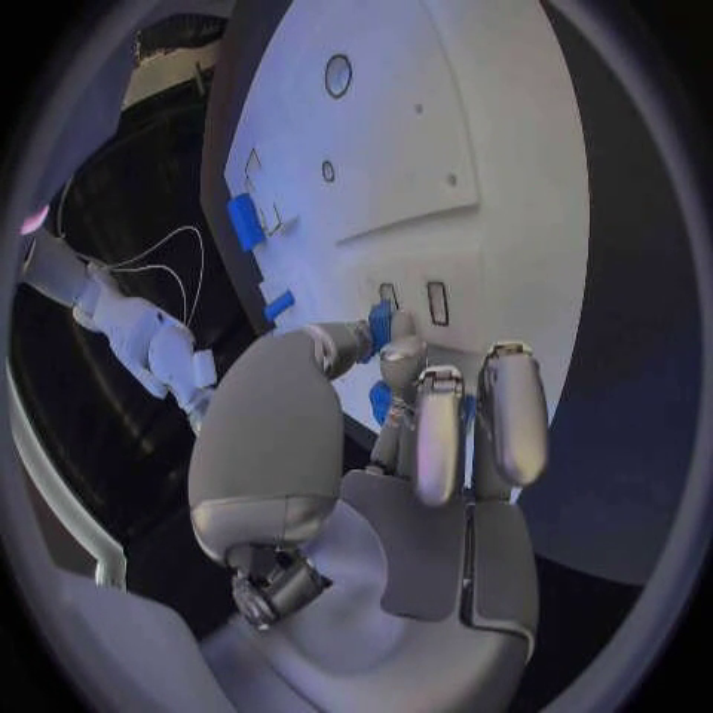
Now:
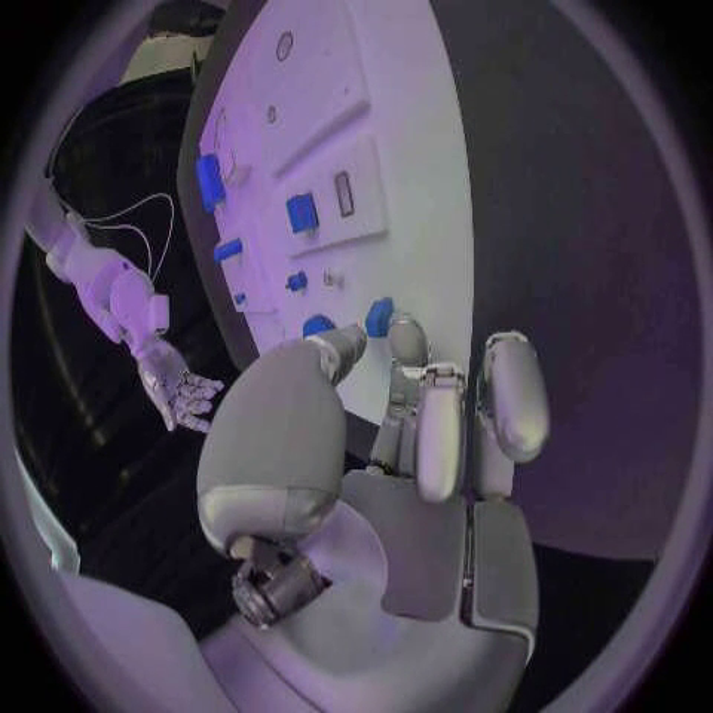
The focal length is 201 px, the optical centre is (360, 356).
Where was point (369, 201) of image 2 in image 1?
[469, 320]
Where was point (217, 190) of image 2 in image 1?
[256, 236]
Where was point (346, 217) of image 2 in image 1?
[438, 326]
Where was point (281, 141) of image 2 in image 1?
[345, 210]
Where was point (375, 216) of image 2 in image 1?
[474, 336]
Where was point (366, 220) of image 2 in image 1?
[463, 337]
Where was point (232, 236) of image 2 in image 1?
[281, 288]
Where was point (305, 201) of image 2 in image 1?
[388, 298]
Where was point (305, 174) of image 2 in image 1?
[383, 260]
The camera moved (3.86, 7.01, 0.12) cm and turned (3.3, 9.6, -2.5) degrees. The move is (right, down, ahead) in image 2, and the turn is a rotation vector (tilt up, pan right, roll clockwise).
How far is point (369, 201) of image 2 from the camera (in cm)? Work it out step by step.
In image 1: (469, 320)
Lens distortion: too large to triangulate
Depth by eye ≈ 11.2 cm
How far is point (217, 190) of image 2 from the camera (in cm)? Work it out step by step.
In image 1: (256, 236)
Lens distortion: too large to triangulate
Depth by eye ≈ 20.5 cm
